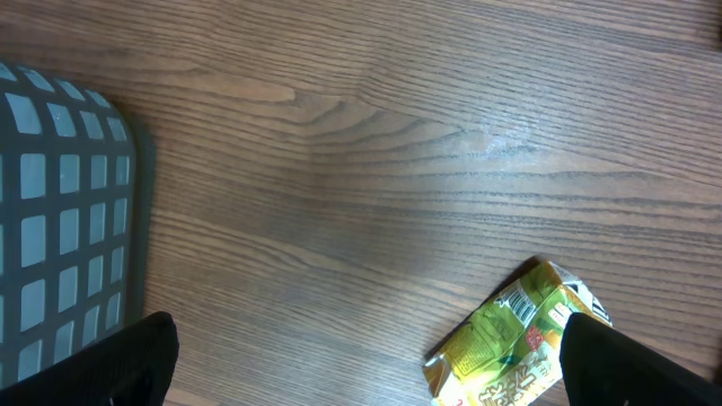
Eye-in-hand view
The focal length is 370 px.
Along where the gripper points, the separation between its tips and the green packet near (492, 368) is 109 millimeters.
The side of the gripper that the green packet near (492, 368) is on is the right.
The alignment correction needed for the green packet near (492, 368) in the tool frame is 92 millimeters to the right and 144 millimeters down.
